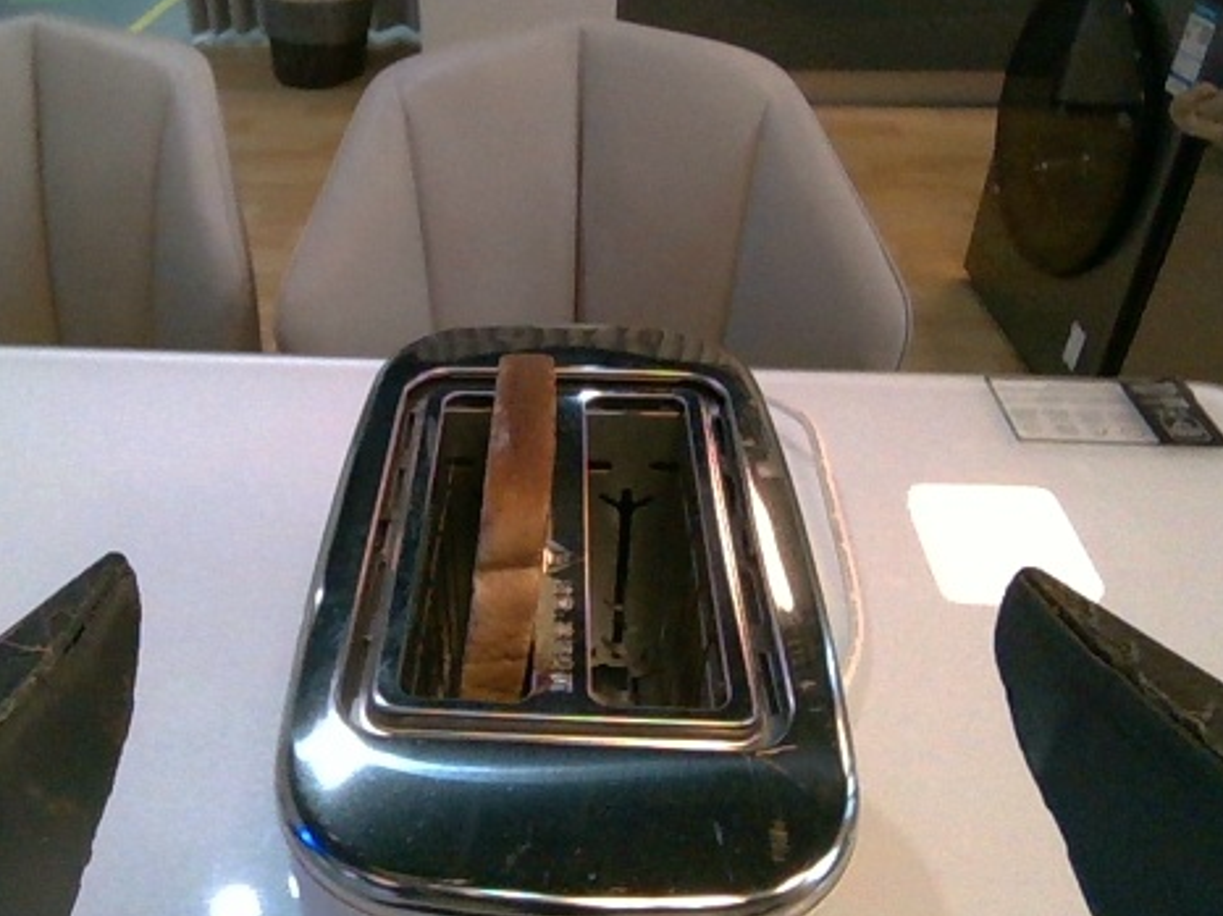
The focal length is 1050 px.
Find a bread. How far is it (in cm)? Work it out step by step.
Location: (513, 541)
Opposite edges: (481, 524), (546, 532)
Span in pixels = √((546 - 481)² + (532 - 524)²) = 65 px
Real span ≈ 1.8 cm
Depth = focal length · real span / span in pixels = 1050 · 1.8 / 65 = 29.1 cm
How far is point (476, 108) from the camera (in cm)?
87.2
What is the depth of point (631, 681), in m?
0.44
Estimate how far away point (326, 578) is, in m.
0.32
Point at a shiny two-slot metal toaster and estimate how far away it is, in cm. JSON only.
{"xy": [628, 817], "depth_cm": 25.0}
